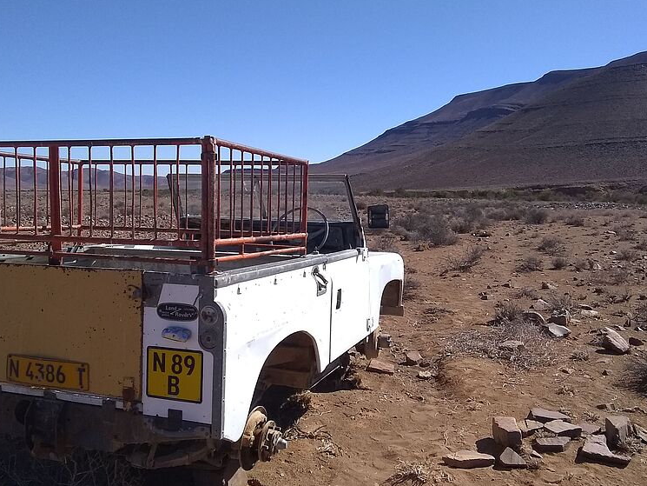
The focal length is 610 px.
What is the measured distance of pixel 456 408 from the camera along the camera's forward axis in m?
5.36

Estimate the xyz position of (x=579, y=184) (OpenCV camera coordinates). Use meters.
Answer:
(26.86, -6.10, 64.01)

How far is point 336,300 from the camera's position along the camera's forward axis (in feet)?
14.2

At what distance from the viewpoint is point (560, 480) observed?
13.1ft

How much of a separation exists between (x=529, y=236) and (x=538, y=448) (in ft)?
59.0

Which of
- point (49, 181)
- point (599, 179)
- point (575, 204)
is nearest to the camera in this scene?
point (49, 181)

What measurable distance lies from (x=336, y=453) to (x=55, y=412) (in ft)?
6.84

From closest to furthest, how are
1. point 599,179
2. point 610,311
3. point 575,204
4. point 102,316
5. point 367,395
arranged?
point 102,316 < point 367,395 < point 610,311 < point 575,204 < point 599,179

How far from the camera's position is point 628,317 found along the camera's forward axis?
8809 millimetres

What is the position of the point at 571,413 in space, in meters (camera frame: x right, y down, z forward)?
(2.12, 1.46, 5.23)

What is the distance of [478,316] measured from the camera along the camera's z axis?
9192mm

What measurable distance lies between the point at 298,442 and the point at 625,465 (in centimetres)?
230

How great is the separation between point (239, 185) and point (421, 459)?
320 centimetres

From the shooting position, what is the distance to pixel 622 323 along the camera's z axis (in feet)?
28.2

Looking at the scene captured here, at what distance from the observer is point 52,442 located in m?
3.03

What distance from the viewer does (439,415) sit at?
17.1 feet

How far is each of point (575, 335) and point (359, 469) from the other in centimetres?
477

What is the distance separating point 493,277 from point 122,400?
10.9 meters

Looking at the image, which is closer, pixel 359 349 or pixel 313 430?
pixel 313 430

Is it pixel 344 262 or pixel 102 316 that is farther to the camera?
pixel 344 262

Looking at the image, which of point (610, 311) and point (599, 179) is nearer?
point (610, 311)

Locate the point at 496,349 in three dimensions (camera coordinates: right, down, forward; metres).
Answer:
(1.97, 1.21, 6.95)

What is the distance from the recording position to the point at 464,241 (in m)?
20.2
